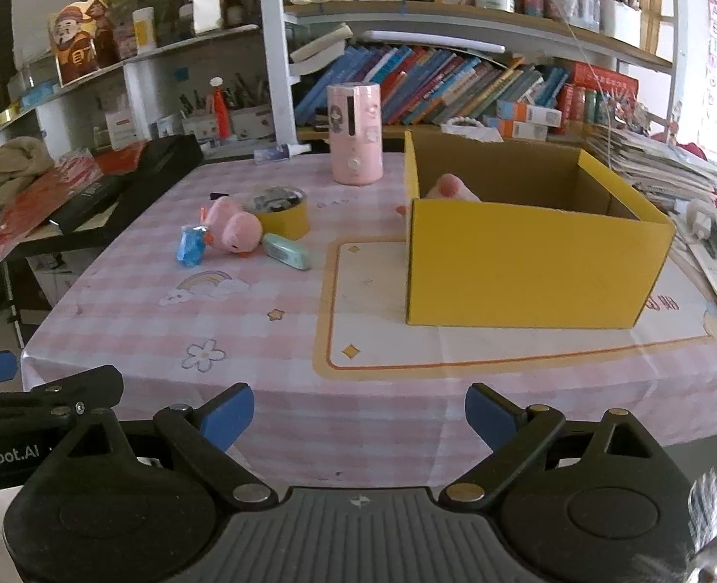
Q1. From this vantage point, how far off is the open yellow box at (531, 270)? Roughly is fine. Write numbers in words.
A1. twenty-six centimetres

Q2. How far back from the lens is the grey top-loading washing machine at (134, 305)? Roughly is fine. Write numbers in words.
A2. not in view

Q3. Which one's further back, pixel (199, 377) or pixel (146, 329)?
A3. pixel (146, 329)

